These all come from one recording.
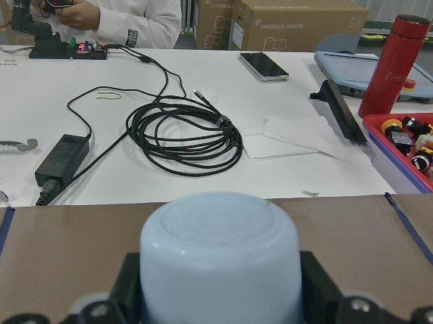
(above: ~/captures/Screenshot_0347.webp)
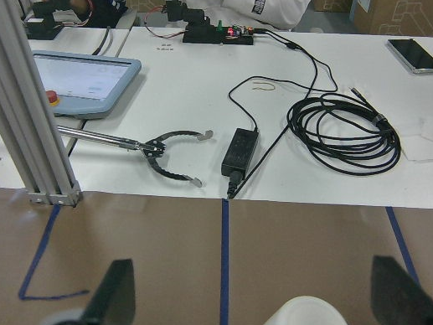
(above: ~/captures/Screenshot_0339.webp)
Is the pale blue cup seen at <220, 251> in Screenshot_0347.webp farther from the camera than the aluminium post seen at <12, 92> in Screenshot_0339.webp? no
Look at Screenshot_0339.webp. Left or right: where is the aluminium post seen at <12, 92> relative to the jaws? left
